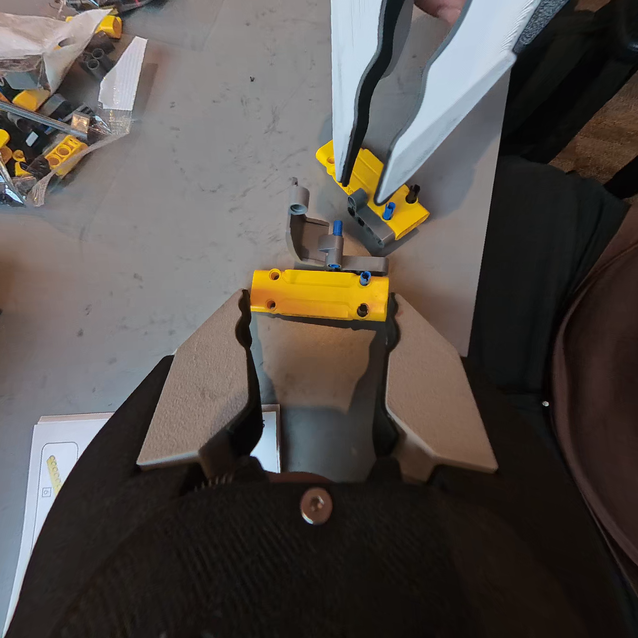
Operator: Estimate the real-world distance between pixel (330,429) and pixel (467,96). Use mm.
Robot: 154
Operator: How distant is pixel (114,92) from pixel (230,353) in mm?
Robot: 186
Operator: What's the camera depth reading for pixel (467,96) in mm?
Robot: 97
